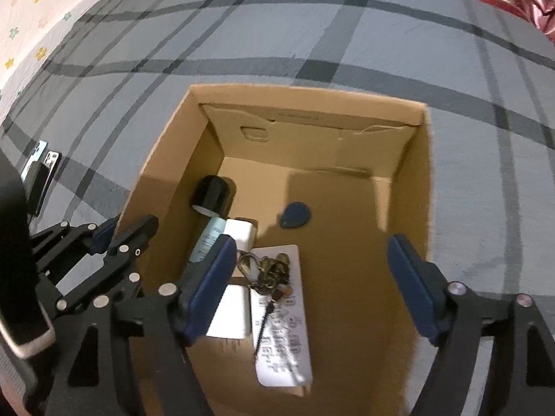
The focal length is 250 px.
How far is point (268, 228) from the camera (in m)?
0.256
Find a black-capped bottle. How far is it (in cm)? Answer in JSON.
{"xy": [213, 192], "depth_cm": 24.7}
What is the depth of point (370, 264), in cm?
23.1
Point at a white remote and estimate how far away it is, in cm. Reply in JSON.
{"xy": [283, 334], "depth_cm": 18.0}
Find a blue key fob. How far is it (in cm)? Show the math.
Position in the image: (295, 214)
Endpoints: (280, 215), (311, 215)
Size in the image = 311 - 280 = 31 px
Real size ~ 3.2 cm
Depth = focal length * real size / size in the image = 250 * 3.2 / 31 = 25.8 cm
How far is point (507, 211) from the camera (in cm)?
24.4
